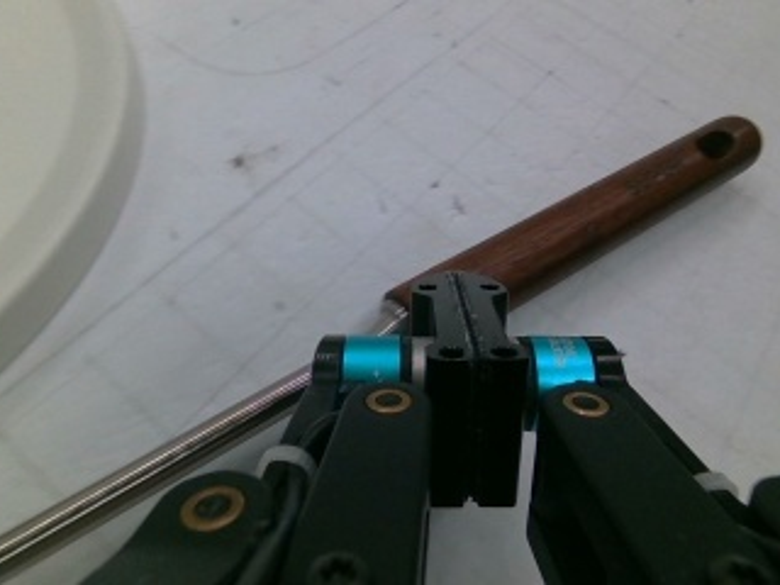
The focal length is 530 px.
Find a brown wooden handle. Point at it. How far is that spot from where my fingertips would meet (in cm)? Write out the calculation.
Where the fingertips would meet: at (447, 327), depth ~ 11.4 cm
Brown wooden handle: at (532, 252), depth ~ 11.9 cm
Forward = object depth - fingertip depth = 11.9 - 11.4 = 0.5 cm
Right of the fingertips ~ 2.0 cm
Down from the fingertips ~ -1.7 cm
Distance = sqrt(forward**2 + right**2 + down**2) = sqrt(0.5**2 + 2.0**2 + (-1.7)**2) = 2.7 cm
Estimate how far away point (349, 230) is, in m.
0.135
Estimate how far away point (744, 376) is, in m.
0.133
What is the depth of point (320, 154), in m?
0.146
